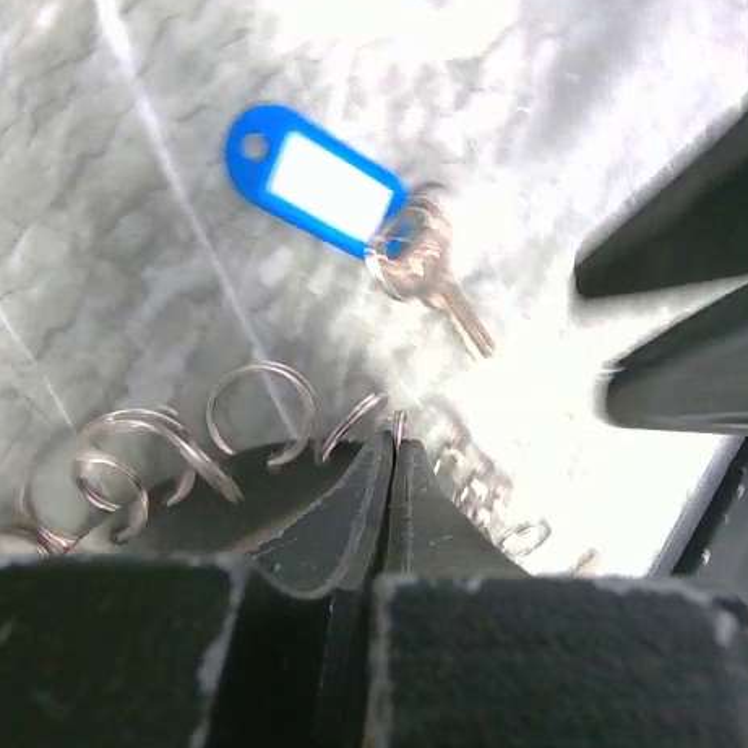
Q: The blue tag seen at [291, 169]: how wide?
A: Roughly 0.9 inches.
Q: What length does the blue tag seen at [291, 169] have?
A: I'd say 1.6 inches.
